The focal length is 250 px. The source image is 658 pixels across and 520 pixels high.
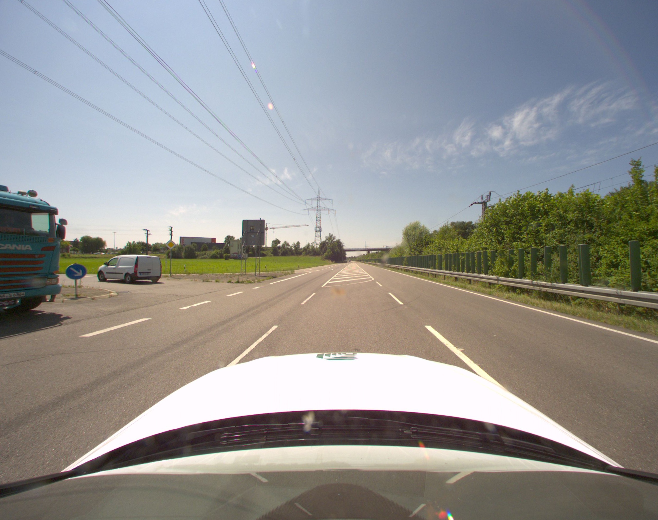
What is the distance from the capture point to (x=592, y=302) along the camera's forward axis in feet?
22.9

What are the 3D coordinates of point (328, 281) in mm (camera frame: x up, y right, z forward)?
(-1550, -66, 18589)

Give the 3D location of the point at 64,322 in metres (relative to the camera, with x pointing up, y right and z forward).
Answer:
(-1.57, -6.75, 6.51)

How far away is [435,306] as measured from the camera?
7898mm

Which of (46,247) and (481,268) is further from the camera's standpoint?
(481,268)

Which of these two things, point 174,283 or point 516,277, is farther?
point 174,283

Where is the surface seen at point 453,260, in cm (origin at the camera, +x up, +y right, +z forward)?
(-2, 838, 1657)

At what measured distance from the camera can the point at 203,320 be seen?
260 inches

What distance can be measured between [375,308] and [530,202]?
1126 cm

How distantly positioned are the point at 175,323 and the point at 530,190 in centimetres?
1814

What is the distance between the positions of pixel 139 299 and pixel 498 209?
65.7ft

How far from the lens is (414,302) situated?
8.74 meters

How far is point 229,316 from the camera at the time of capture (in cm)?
708

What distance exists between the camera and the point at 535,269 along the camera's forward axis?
11.3 metres

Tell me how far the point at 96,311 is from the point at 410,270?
27.0 metres

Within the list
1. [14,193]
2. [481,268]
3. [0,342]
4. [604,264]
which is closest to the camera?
[0,342]

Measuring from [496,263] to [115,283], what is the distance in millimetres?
21787

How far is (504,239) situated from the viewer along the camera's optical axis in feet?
49.4

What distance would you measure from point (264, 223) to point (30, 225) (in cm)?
1736

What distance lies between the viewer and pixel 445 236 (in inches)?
1098

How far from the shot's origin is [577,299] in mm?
7434

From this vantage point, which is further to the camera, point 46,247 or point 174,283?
point 174,283

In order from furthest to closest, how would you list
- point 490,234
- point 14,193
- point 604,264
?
point 490,234 → point 604,264 → point 14,193
